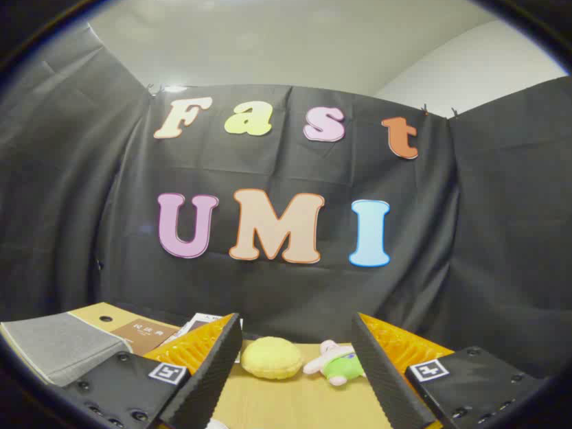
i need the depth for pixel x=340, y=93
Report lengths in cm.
104.6

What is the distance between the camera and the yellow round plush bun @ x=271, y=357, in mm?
450

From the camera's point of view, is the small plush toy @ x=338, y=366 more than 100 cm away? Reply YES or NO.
NO

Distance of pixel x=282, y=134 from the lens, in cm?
100.0

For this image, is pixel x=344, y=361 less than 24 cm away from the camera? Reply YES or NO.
NO

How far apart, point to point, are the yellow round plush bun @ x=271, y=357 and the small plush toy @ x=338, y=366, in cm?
16.7

